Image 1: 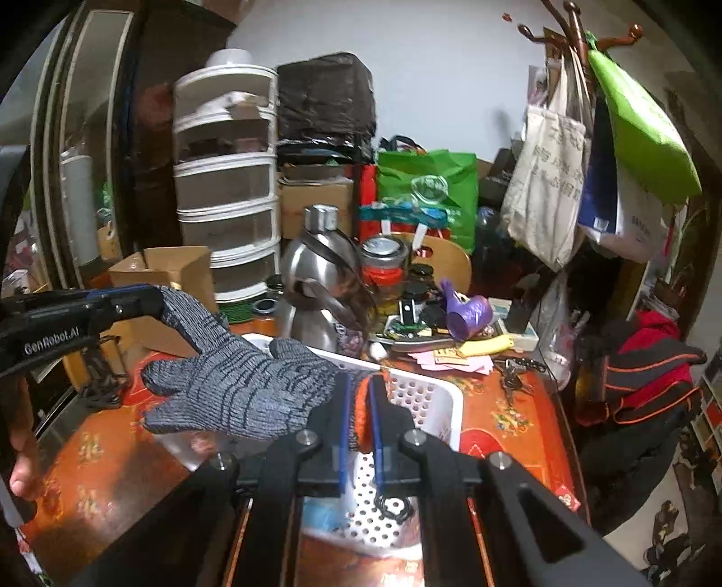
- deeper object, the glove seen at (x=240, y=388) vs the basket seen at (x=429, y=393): The basket
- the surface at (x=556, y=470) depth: 0.286 meters
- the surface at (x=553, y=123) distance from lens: 0.415 meters
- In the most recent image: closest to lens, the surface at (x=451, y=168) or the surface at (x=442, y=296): The surface at (x=442, y=296)
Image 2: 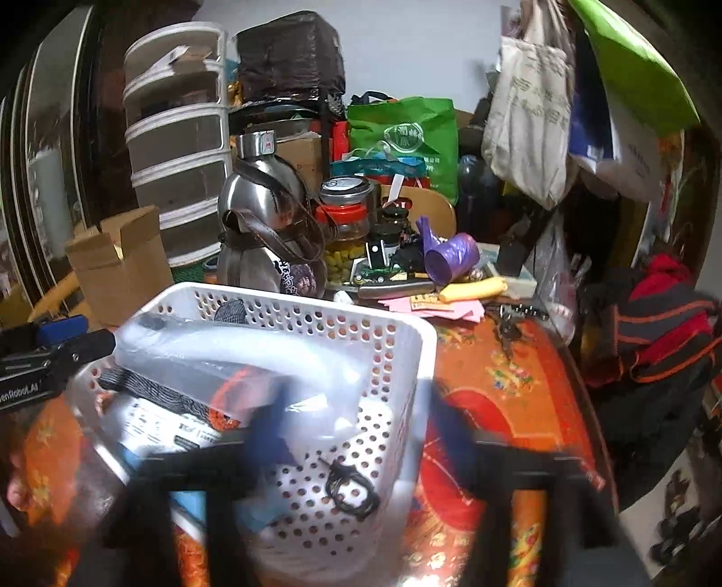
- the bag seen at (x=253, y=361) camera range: 0.144 meters
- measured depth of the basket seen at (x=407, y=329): 0.226 meters
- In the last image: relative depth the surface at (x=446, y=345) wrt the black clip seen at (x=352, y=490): 0.161 meters
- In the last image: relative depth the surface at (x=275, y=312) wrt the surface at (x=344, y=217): -0.152 meters
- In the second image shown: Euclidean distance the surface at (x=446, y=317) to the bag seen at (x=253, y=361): 0.336 meters
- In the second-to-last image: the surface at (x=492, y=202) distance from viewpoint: 0.895 meters
